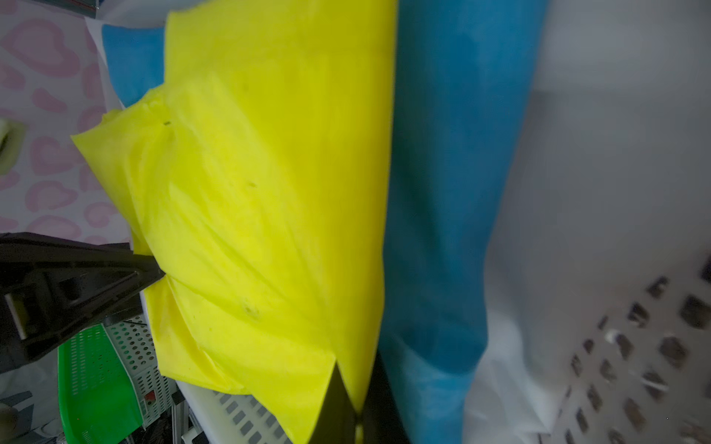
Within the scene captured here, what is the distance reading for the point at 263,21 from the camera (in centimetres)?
6.3

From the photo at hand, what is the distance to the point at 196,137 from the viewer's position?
81mm

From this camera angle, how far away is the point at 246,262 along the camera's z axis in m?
0.091

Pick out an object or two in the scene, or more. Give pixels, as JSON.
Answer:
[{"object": "blue raincoat", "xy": [435, 191]}]

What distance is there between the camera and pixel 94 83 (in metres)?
0.443

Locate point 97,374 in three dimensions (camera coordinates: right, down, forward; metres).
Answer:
(-0.537, 0.299, 0.524)

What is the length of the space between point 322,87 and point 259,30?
2.5 cm

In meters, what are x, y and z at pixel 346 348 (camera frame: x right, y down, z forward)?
(-0.002, 0.035, 0.074)

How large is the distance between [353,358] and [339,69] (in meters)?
0.071

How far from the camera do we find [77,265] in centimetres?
14.1

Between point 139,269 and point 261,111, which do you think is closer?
point 261,111

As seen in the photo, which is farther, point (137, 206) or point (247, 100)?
point (137, 206)

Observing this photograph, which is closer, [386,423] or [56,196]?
[386,423]

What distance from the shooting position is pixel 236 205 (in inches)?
3.21

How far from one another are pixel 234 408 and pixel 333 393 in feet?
0.512

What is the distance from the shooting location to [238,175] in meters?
0.076

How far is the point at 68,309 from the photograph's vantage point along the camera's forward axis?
0.146 m
